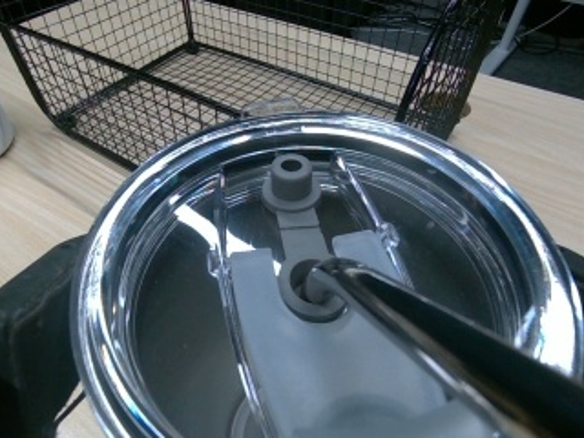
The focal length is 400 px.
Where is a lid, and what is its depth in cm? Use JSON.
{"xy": [420, 198], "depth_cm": 9.5}
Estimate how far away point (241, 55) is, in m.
0.454
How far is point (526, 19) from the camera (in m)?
1.732
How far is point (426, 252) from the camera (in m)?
0.093
